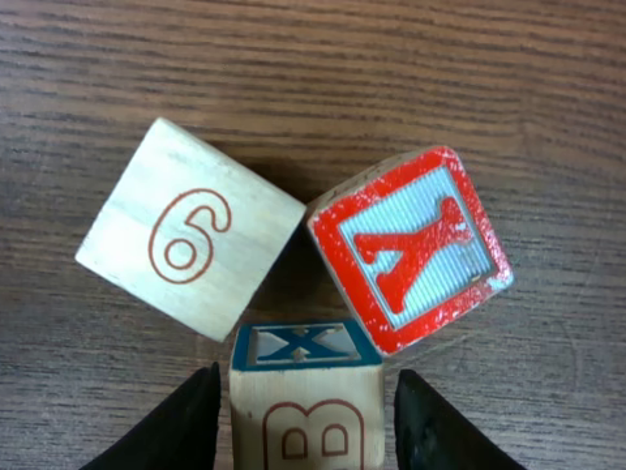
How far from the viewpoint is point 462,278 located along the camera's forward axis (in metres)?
0.080

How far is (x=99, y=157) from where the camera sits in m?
0.100

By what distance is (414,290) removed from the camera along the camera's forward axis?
7.9 cm

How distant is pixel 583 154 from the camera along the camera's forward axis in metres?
0.111

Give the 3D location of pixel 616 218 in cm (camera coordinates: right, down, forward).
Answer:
(8.1, -0.4, 11.4)

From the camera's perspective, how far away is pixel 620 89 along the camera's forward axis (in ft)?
0.360

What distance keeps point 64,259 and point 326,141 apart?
0.229 ft

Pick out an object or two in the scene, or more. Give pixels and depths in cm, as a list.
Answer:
- red-faced letter cube [411, 248]: 7.8 cm

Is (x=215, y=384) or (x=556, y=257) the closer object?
(x=215, y=384)

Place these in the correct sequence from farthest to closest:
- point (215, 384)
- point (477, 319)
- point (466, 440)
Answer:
point (477, 319) > point (215, 384) > point (466, 440)

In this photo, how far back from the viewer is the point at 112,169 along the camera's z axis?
0.328 feet

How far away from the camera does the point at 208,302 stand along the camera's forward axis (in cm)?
7.5

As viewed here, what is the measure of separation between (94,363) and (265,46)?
88 mm

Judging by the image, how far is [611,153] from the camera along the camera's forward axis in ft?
0.366

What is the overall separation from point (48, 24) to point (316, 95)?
0.064m

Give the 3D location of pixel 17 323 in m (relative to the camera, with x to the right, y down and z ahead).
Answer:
(-0.072, 0.022, 0.102)

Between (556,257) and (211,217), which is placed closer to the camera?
(211,217)

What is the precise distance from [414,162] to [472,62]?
0.048 meters
